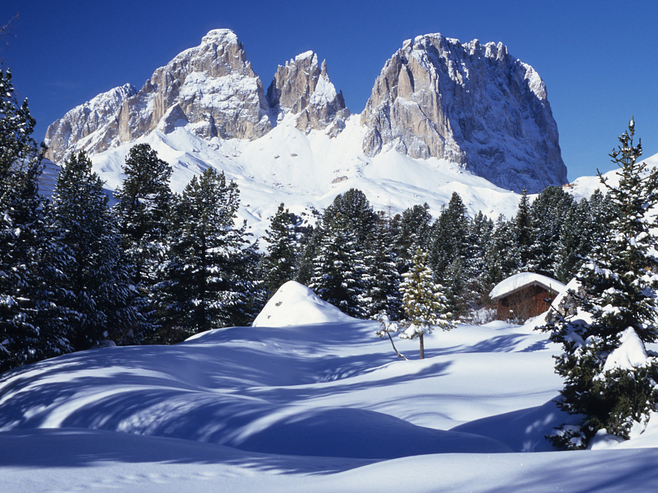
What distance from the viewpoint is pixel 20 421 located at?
9176mm

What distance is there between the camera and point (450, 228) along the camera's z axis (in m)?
60.4

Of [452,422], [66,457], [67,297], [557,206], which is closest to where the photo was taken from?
[66,457]

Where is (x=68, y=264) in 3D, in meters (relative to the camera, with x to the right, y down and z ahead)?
(-10.35, 0.71, 17.08)

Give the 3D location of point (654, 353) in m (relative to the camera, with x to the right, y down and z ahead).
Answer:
(5.62, 1.85, 7.46)

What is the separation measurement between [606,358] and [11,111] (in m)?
16.0

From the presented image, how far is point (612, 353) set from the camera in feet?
23.7

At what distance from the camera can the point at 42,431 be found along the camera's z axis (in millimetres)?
6382

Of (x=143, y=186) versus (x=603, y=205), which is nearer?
(x=603, y=205)

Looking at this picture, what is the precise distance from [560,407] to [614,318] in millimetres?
1854

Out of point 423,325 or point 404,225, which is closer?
point 423,325

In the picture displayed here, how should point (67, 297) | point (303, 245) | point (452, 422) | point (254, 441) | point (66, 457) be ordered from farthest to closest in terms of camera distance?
1. point (303, 245)
2. point (67, 297)
3. point (452, 422)
4. point (254, 441)
5. point (66, 457)

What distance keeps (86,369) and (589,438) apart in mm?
12393

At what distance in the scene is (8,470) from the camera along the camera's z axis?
4.01 meters

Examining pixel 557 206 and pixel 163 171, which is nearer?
pixel 163 171

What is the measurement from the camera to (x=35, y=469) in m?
4.09

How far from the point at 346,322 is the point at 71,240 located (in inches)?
612

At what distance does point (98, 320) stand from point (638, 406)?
764 inches

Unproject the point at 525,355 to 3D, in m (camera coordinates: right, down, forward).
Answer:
(6.93, 3.85, 15.18)

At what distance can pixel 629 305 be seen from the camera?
305 inches

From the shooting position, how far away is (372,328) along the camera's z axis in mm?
25773

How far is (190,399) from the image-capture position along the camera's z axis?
9.06m

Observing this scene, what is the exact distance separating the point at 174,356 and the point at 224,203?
48.8ft
